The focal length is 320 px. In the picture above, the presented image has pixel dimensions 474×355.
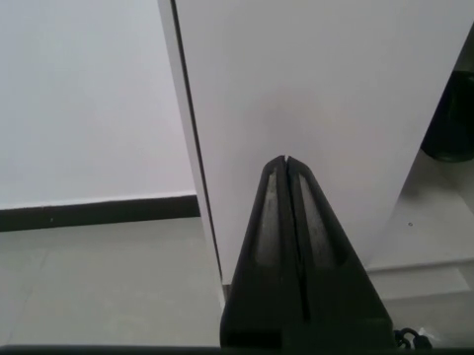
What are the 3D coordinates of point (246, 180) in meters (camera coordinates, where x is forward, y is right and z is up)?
(0.378, 0.011, -0.004)

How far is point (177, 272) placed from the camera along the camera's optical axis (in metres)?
0.759

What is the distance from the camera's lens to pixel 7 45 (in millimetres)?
571

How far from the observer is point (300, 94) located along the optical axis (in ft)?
1.008

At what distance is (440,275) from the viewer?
0.685 m

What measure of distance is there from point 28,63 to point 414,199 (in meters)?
0.792

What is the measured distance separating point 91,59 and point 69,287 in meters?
0.499

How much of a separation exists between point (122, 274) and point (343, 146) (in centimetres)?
61.6

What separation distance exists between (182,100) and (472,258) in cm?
61.2

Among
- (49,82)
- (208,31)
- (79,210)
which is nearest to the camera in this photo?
(208,31)

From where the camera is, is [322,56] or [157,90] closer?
[322,56]

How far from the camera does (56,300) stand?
73.4 centimetres

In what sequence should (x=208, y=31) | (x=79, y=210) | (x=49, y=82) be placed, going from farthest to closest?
(x=79, y=210) > (x=49, y=82) > (x=208, y=31)

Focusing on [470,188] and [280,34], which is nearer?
[280,34]

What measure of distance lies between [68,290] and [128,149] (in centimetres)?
34.5

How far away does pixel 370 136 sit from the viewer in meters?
0.352

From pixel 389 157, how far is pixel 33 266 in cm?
81.7

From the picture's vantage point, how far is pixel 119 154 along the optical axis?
73.2 centimetres

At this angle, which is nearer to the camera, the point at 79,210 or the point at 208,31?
the point at 208,31

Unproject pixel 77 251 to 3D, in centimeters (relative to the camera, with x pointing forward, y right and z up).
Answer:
(81.3, -38.7, -18.2)

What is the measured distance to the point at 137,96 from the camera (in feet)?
2.103

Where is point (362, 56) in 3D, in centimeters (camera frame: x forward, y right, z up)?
(28.7, 11.3, 10.9)

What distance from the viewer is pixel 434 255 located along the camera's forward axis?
0.588 metres
